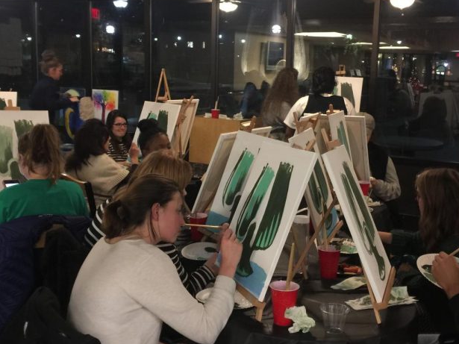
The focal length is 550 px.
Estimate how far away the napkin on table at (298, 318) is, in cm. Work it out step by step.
Opposite edges: (285, 317), (312, 317)
Physical size ~ 8.7 cm
Size in pixels = 312 - 285 = 27 px
Depth = focal length * physical size / size in pixels = 550 * 8.7 / 27 = 177.2 cm
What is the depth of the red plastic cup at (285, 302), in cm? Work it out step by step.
Opposite edges: (284, 280), (284, 326)
Physical size ~ 15.4 cm
Size in pixels = 326 - 280 = 46 px
Depth = focal length * physical size / size in pixels = 550 * 15.4 / 46 = 184.1 cm
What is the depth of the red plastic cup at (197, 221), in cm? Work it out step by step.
Opposite edges: (197, 213), (197, 241)
Physical size ~ 14.1 cm
Size in pixels = 241 - 213 = 28 px
Depth = focal length * physical size / size in pixels = 550 * 14.1 / 28 = 277.0 cm
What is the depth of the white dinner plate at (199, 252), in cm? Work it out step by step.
Opposite edges: (180, 251), (217, 251)
Physical size ~ 16.8 cm
Size in pixels = 217 - 180 = 37 px
Depth = focal length * physical size / size in pixels = 550 * 16.8 / 37 = 249.7 cm
